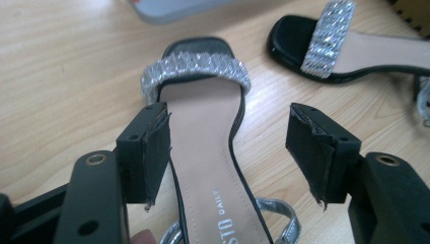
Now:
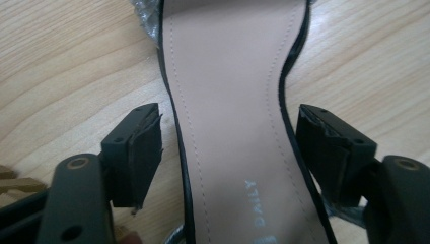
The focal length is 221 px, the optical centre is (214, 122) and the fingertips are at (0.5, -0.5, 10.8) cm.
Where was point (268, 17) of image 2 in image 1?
[220, 103]
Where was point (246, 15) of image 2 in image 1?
[208, 102]
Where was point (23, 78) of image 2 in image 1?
[58, 143]
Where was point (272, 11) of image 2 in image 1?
[222, 99]
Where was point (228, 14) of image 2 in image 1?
[198, 102]
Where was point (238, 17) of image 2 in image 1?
[203, 103]
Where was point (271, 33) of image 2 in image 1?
[222, 111]
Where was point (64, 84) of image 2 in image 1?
[88, 146]
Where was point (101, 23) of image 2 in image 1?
[116, 107]
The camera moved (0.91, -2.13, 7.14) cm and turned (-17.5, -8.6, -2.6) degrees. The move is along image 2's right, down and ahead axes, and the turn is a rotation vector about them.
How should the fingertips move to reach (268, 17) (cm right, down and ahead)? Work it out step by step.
Same point in image 1: (220, 103)
Lens distortion: small, but the shift is too small to rely on once the turn is undone
Depth ≈ 11.7 cm
Right of the camera = (x - centre x) × depth / focal length = (268 - 214) × 11.7 / 221 = 2.9 cm
Down from the camera = (y - centre y) × depth / focal length = (17 - 122) × 11.7 / 221 = -5.6 cm
Offset = (right, down, depth) - fingertips = (2.9, -5.6, 11.7) - (0.5, -0.5, 10.8) = (2.4, -5.1, 0.9) cm
Between the fingers? no
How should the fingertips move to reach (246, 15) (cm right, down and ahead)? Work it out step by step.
Same point in image 1: (208, 102)
Lens distortion: small
Without the rotation = (208, 102) rotated by (17.5, 8.6, 2.6) degrees = (245, 30)
Disparity in y = 30 - 15 = 15 px
Pixels from centre = 30 - 122 = -92 px
Depth = (focal length × move down - pixels from centre × move ahead) / disparity = (221 × (-2.13) - (-92) × 7.14) / 15 = (-470.73 - (-656.88)) / 15 = 186.15 / 15 = 12.4 cm
Right of the camera = (x - centre x) × depth / focal length = (246 - 214) × 12.4 / 221 = 1.8 cm
Down from the camera = (y - centre y) × depth / focal length = (15 - 122) × 12.4 / 221 = -6.0 cm
Offset = (right, down, depth) - fingertips = (1.8, -6.0, 12.4) - (0.5, -0.5, 10.8) = (1.3, -5.5, 1.6) cm
Between the fingers? no
